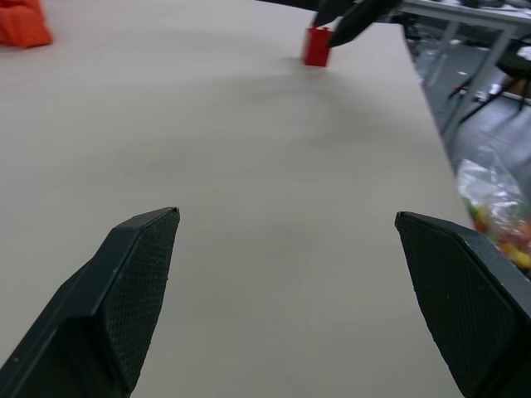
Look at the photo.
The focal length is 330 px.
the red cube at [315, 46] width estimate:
3 cm
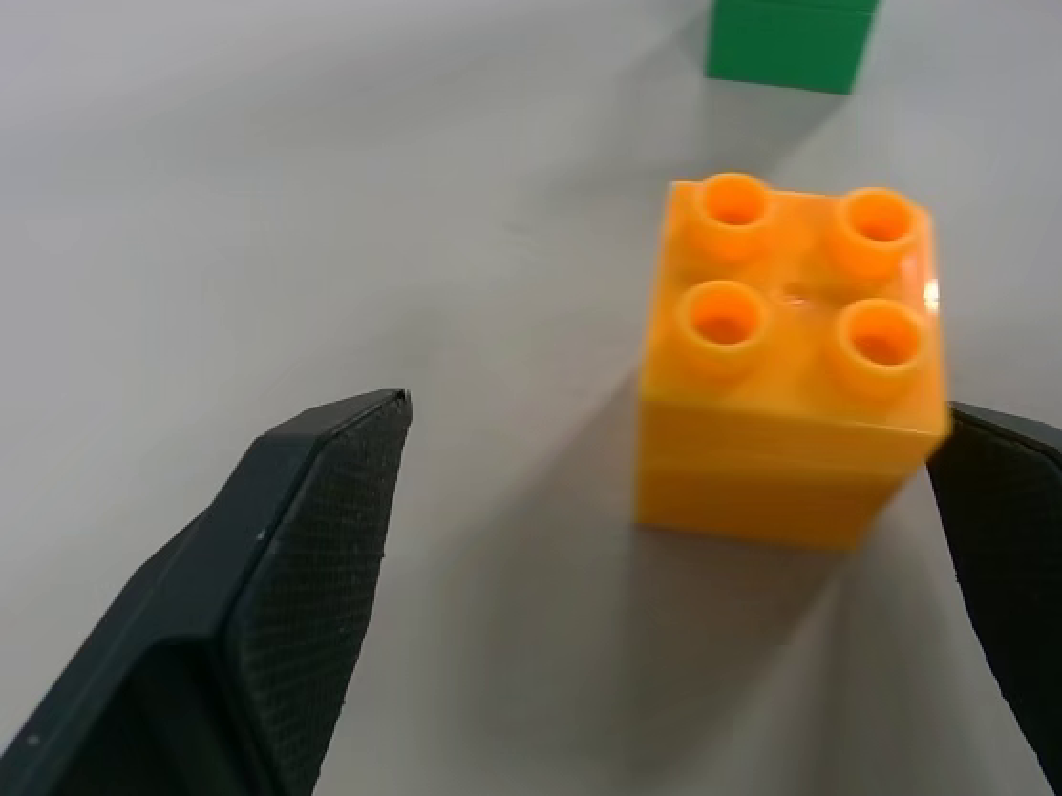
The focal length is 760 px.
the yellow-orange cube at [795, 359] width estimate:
3 cm
